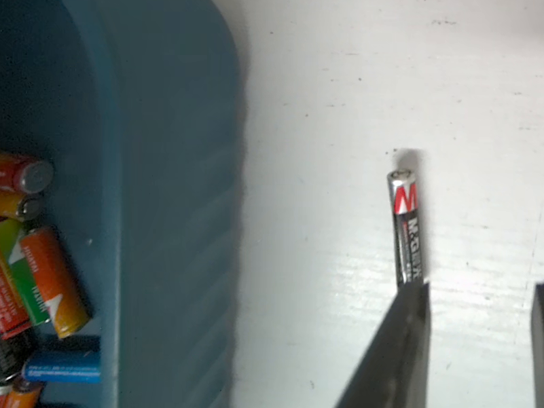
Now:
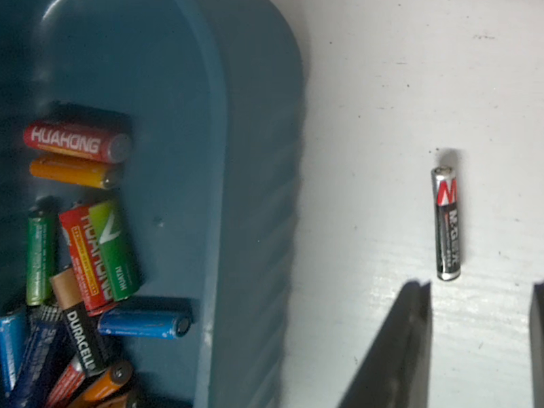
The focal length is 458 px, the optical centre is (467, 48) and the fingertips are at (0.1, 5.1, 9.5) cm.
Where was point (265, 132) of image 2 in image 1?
[189, 133]
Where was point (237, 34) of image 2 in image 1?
[136, 23]
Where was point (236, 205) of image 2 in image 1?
[150, 213]
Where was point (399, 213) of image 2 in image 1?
[354, 222]
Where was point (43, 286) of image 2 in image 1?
out of view
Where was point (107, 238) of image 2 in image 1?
[17, 258]
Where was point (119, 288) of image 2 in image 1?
[37, 310]
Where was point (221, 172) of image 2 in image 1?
[118, 172]
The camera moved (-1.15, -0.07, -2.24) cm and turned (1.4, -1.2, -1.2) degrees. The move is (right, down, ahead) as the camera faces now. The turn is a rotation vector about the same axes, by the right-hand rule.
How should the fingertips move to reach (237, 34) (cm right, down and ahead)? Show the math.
Match in image 1: (136, 23)
Lens distortion: small
With the camera's turn undone = (136, 23) rotated by (-1.4, 1.2, 1.2) degrees = (151, 28)
Shift in x = 151 − 237 = -86 px
Pixels from centre = 151 − 467 = -316 px
Depth = (focal length × move right − pixels from centre × move ahead) / shift = (458 × (-1.15) − (-316) × (-2.24)) / (-86) = (-526.7 − 707.84) / (-86) = -1234.54 / (-86) = 14.4 cm
Right of the camera = (x − centre x) × depth / focal length = (237 − 467) × 14.4 / 458 = -7.2 cm
Down from the camera = (y − centre y) × depth / focal length = (34 − 48) × 14.4 / 458 = -0.4 cm
From the fingertips = (right, down, depth) − fingertips = (-7.2, -0.4, 14.4) − (0.1, 5.1, 9.5) = (-7.3, -5.5, 4.9) cm
Is that point where the fingertips would close? no
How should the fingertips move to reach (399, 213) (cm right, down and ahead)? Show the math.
Match in image 1: (354, 222)
Lens distortion: small
With the camera's turn undone = (354, 222) rotated by (-1.4, 1.2, 1.2) degrees = (359, 232)
Shift in x = 359 − 399 = -40 px
Pixels from centre = 359 − 467 = -108 px
Depth = (focal length × move right − pixels from centre × move ahead) / shift = (458 × (-1.15) − (-108) × (-2.24)) / (-40) = (-526.7 − 241.92) / (-40) = -768.62 / (-40) = 19.2 cm
Right of the camera ≈ -2.9 cm
Down from the camera ≈ 6.5 cm
From the fingertips = (right, down, depth) − fingertips = (-2.9, 6.5, 19.2) − (0.1, 5.1, 9.5) = (-3.0, 1.4, 9.7) cm
Is that point where the fingertips would close? no
